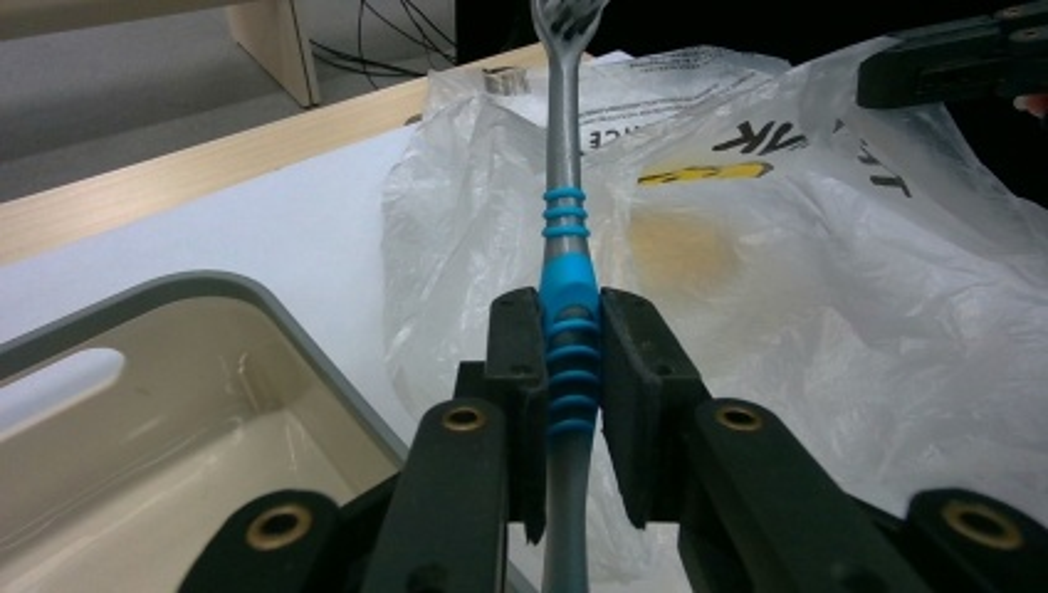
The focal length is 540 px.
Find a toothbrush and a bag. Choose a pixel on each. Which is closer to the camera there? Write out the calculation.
Toothbrush: pixel (567, 307), depth ≈ 10.9 cm
Bag: pixel (792, 270), depth ≈ 38.0 cm
Comparison: 10.9 < 38.0
Closer: toothbrush
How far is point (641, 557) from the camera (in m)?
0.240
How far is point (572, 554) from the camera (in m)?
0.087
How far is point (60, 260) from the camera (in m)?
0.328
